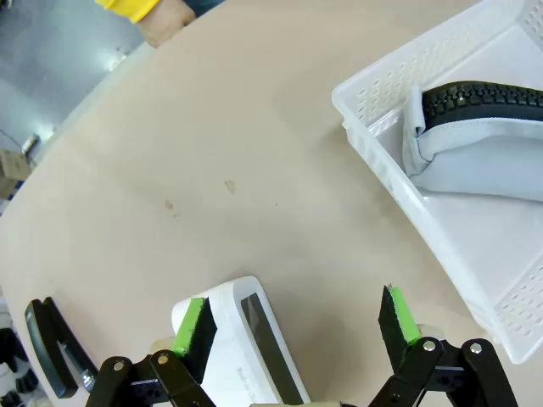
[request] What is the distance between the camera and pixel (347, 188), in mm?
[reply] 242 millimeters.
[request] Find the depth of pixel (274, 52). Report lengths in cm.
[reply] 27.0 centimeters.
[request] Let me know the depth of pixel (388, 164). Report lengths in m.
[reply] 0.168 meters.
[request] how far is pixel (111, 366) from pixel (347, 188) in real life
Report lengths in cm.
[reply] 20.7 centimeters.
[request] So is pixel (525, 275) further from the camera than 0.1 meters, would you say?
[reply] Yes.
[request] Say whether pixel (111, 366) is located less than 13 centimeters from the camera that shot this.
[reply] Yes.
